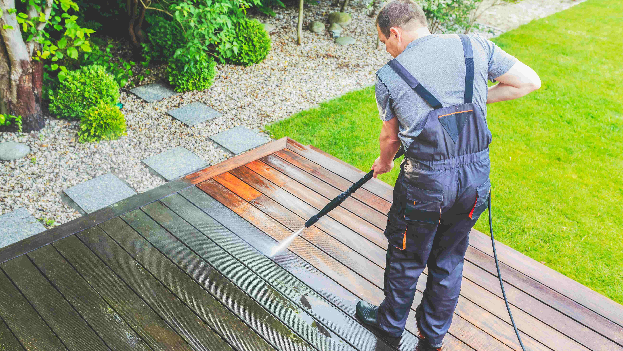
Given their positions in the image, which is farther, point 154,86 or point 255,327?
point 154,86

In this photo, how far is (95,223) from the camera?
242 centimetres

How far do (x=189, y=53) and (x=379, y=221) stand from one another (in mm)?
2812

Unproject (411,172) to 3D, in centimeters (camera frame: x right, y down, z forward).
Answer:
(39, -1, 154)

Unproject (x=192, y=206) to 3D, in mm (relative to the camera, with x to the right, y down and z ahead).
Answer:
(-776, 204, 2611)

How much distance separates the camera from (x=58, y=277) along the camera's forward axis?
208 centimetres

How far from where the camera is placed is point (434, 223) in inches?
60.8

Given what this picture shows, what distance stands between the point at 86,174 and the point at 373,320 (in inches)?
103

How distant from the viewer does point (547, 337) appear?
1.90 meters

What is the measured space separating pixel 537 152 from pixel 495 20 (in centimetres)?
462

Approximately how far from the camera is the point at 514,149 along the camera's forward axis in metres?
3.84

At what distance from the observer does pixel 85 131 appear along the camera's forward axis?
11.9ft

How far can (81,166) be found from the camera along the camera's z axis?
3.32m

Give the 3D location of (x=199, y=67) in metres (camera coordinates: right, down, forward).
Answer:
(-1.23, -1.18, 4.39)

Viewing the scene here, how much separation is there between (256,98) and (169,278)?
9.18 ft

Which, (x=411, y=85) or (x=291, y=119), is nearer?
(x=411, y=85)

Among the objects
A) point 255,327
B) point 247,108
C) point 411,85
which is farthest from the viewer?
point 247,108

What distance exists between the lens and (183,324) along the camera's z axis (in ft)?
6.19

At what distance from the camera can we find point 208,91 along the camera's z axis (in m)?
4.54

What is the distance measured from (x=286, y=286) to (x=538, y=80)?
150cm

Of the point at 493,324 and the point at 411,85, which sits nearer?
the point at 411,85

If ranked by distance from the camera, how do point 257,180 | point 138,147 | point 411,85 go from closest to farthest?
point 411,85
point 257,180
point 138,147

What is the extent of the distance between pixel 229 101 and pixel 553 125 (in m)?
3.47
